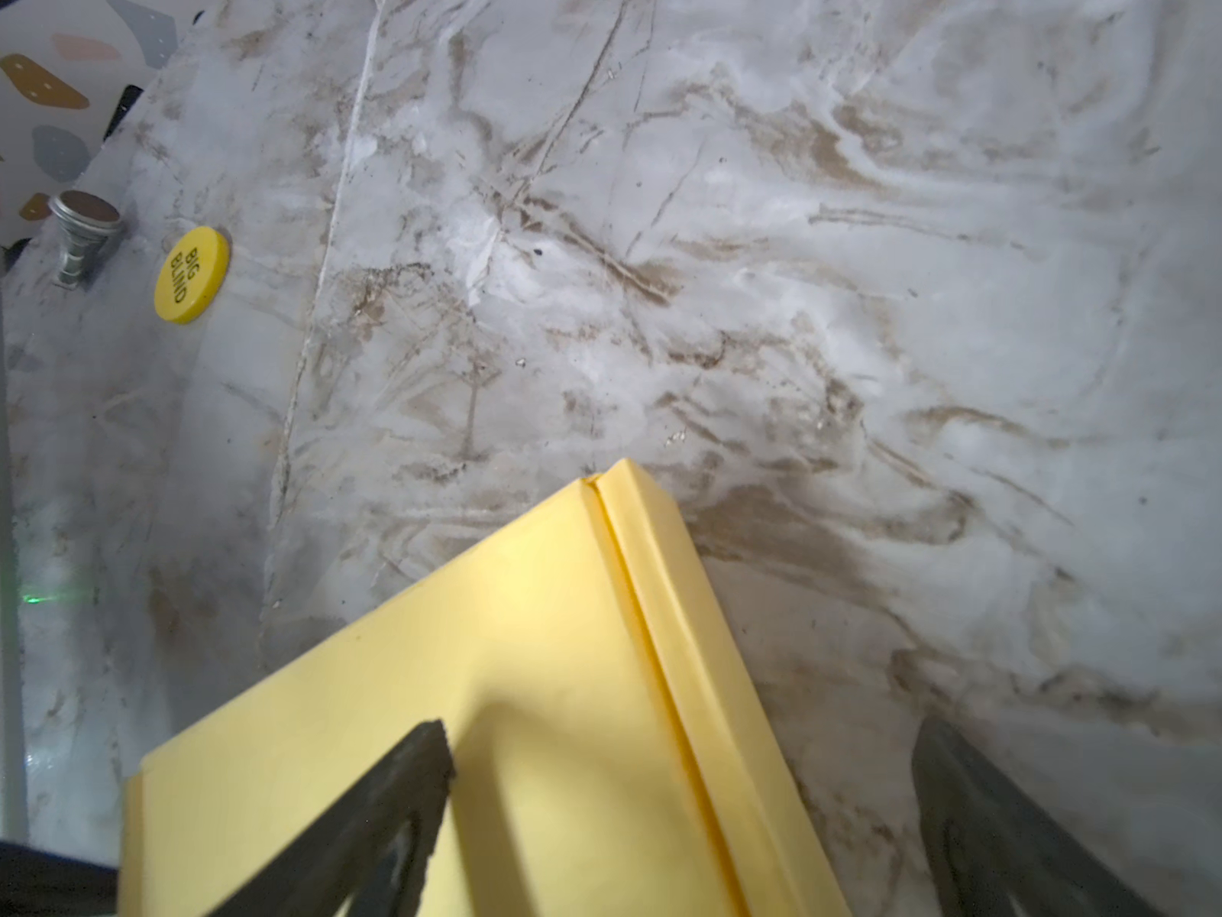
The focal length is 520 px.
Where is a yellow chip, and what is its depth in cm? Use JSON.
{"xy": [195, 265], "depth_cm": 26.1}
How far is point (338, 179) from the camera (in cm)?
24.1
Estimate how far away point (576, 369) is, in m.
0.165
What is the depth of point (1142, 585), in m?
0.102
